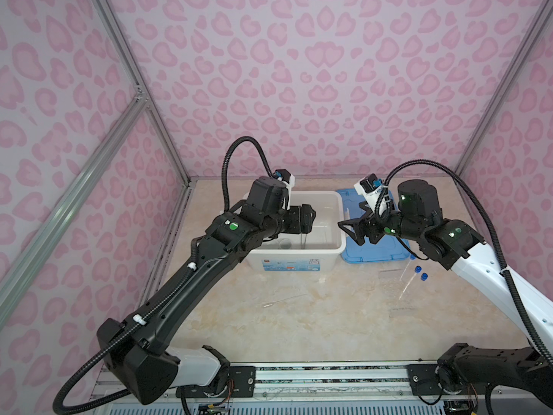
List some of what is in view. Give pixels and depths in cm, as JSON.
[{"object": "clear plastic pipette", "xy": [267, 305], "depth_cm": 88.0}, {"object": "aluminium base rail", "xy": [374, 387], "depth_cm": 74.4}, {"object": "clear plastic bag", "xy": [396, 309], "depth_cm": 84.3}]
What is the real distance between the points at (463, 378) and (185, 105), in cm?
112.3
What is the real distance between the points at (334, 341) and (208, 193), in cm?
75.5
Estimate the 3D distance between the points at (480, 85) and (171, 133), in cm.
112.0
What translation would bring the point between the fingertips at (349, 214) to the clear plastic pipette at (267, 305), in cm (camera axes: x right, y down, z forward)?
-22.9, 28.7, 15.8
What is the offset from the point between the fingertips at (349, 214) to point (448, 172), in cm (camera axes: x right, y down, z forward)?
17.0, -9.0, -16.3
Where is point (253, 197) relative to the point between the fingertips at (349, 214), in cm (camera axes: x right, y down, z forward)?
-20.8, -4.1, -18.4
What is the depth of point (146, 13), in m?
0.788
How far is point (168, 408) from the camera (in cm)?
71.4
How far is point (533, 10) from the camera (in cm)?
78.7
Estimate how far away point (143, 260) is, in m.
0.979
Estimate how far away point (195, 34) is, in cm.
83.7
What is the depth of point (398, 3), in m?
0.790
